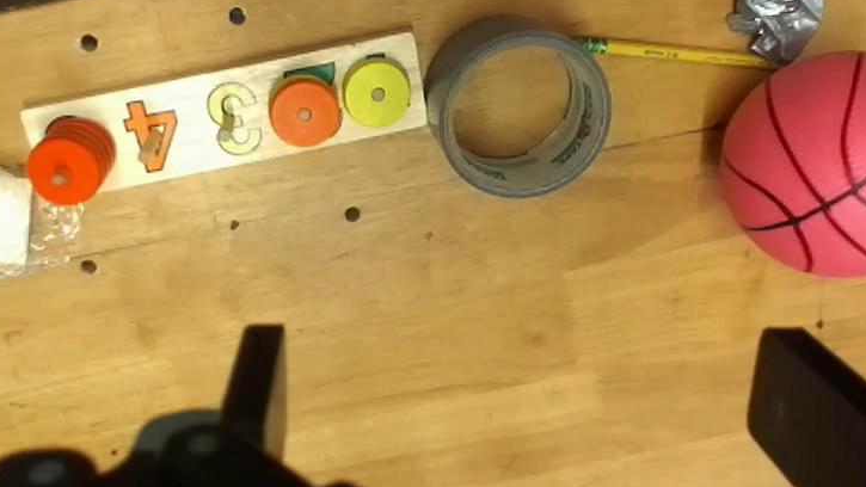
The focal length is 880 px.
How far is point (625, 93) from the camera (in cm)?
49.9
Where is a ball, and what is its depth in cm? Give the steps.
Pixel: (849, 140)
Opposite edges: (848, 53), (848, 276)
Span in the image = 276 - 53 = 223 px
True span ≈ 11.4 cm
Distance from the camera = focal length · true span / span in the image = 880 · 11.4 / 223 = 45.0 cm
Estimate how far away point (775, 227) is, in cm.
46.2
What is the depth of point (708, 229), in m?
0.54
